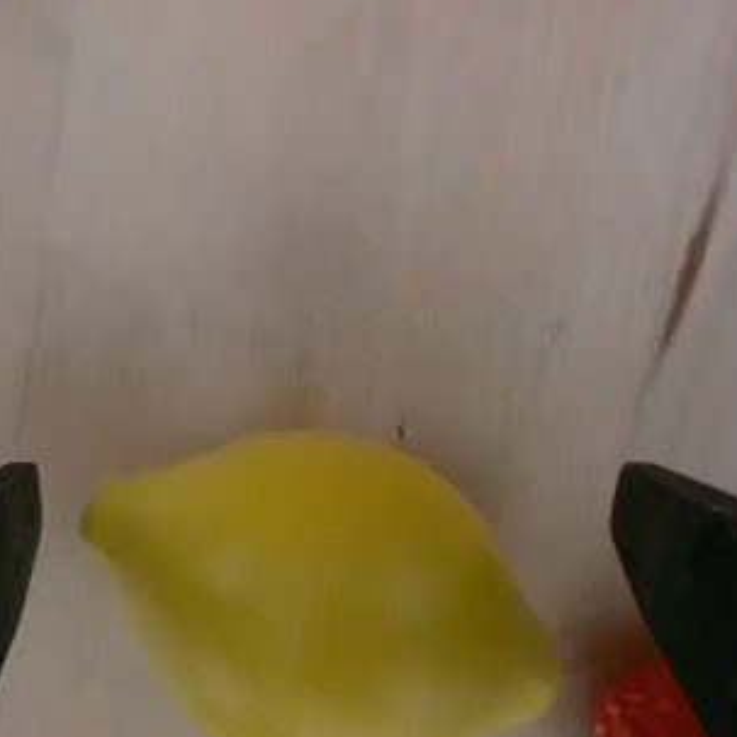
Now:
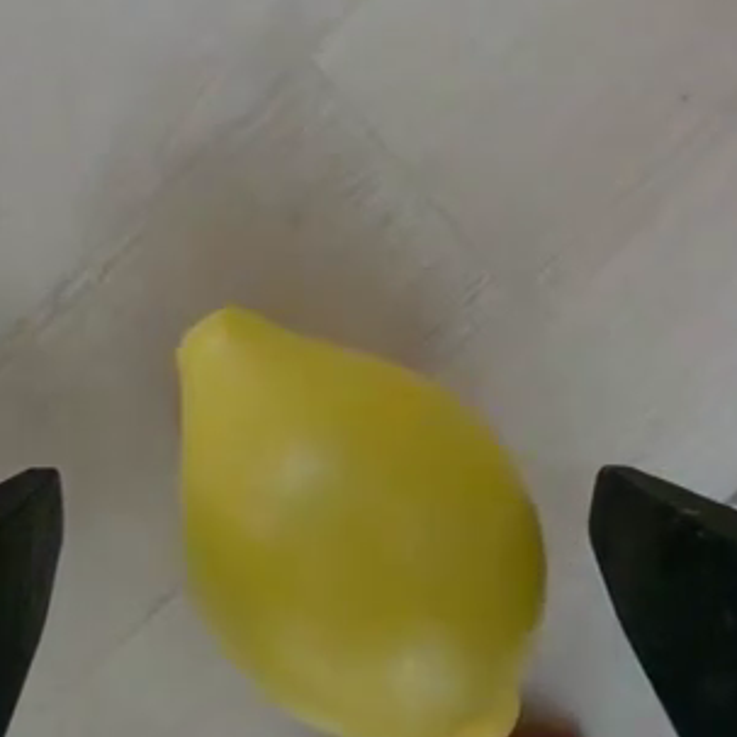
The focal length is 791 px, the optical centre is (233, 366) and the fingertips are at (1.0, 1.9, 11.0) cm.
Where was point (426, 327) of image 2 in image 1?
[294, 364]
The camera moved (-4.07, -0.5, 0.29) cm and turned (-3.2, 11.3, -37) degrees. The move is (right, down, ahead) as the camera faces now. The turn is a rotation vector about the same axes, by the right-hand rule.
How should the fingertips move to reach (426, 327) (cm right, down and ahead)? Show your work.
Match in image 1: (294, 364)
Lens distortion: small
Without the rotation = (294, 364) rotated by (3.2, -11.3, 37) degrees = (151, 311)
Parallax in x = 151 - 426 = -275 px
Pixels from centre = 151 - 233 = -82 px
Depth = (focal length * move right - pixels from centre * move ahead) / parallax = (791 * (-4.07) - (-82) * 0.29) / (-275) = (-3219.37 - (-23.78)) / (-275) = -3195.59 / (-275) = 11.6 cm
Right of the camera = (x - centre x) * depth / focal length = (426 - 233) * 11.6 / 791 = 2.8 cm
Down from the camera = (y - centre y) * depth / focal length = (327 - 366) * 11.6 / 791 = -0.6 cm
From the fingertips = (right, down, depth) - fingertips = (2.8, -0.6, 11.6) - (1.0, 1.9, 11.0) = (1.8, -2.5, 0.6) cm
Between the fingers? no
